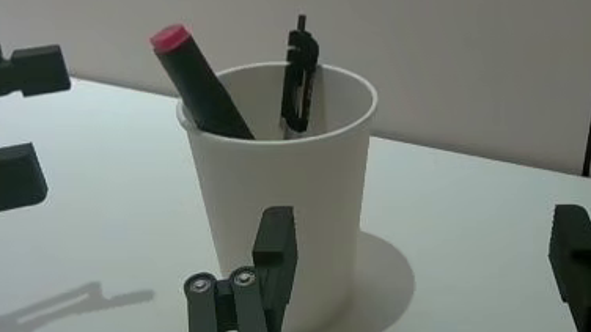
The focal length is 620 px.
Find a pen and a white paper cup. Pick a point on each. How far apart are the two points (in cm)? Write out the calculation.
Pen: pixel (209, 104), depth ≈ 24.1 cm
White paper cup: pixel (313, 172), depth ≈ 24.8 cm
Gap in the image plane ≈ 4.8 cm
Depth gap = 24.8 - 24.1 = 0.7 cm
Total distance = √(gap in the image plane² + depth gap²) = √(4.8² + 0.7²) = 4.9 cm
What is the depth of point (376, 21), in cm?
45.5
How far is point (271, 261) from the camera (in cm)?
15.1
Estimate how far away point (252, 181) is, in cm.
24.4
